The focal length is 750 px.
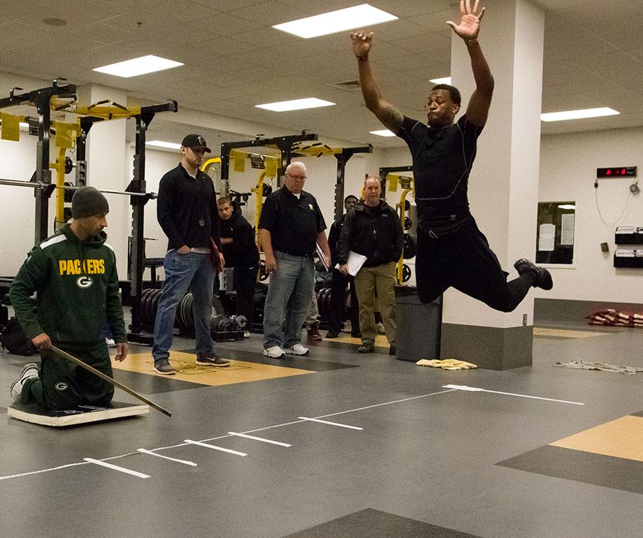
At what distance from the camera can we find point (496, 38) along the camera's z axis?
631 centimetres

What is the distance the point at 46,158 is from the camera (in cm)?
659

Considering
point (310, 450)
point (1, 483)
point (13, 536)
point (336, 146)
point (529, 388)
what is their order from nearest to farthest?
point (13, 536) → point (1, 483) → point (310, 450) → point (529, 388) → point (336, 146)

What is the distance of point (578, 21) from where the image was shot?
7056mm

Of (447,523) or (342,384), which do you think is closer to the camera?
(447,523)

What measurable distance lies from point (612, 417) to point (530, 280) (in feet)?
4.16

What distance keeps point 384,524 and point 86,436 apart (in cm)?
171

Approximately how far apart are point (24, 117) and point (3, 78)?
3.35 metres

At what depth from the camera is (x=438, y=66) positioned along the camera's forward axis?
352 inches

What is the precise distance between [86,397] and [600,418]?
2.89 m

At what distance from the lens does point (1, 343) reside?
6.50 m

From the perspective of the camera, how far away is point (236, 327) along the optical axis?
7934mm

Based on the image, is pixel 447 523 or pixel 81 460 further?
pixel 81 460

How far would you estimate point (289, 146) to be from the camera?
29.5ft

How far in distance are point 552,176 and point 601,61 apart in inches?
188

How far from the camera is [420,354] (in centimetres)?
663

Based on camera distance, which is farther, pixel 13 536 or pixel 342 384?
pixel 342 384

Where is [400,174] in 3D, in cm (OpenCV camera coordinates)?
(169, -202, 1602)

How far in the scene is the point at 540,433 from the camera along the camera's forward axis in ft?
12.8

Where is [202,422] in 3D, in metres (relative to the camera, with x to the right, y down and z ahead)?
(-0.63, 0.81, 3.94)

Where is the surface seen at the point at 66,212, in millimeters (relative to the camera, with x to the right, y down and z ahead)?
(-2300, -513, 6763)

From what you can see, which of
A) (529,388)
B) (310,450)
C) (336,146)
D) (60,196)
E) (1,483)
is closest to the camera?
(1,483)

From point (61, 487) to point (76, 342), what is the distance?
44.9 inches
